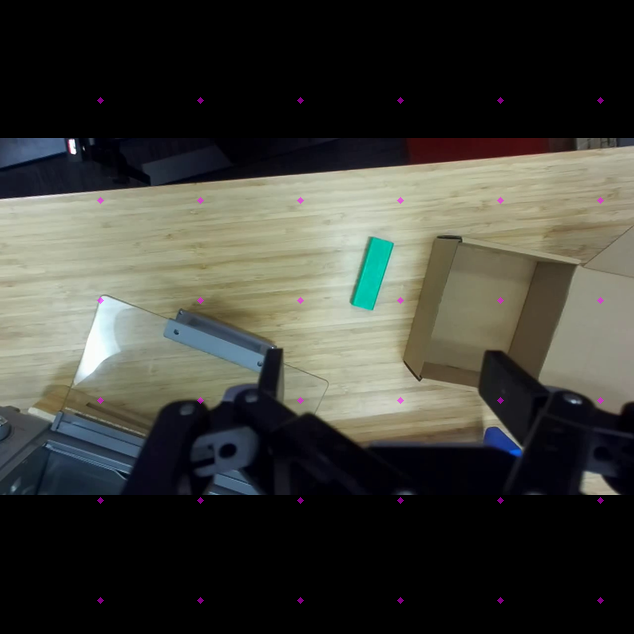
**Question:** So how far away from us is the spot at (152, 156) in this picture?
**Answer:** Approximately 115.0 cm.

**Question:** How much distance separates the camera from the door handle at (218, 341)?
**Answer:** Approximately 43.4 cm.

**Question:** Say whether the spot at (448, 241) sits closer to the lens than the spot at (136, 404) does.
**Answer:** Yes.

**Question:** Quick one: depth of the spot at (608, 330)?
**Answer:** Approximately 44.3 cm.

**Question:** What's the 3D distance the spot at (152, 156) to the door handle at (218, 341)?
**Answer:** Approximately 98.1 cm.

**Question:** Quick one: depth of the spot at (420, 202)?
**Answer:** Approximately 46.6 cm.

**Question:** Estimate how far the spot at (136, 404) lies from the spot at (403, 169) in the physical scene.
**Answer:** Approximately 48.0 cm.

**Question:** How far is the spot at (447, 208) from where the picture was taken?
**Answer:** Approximately 46.9 cm.

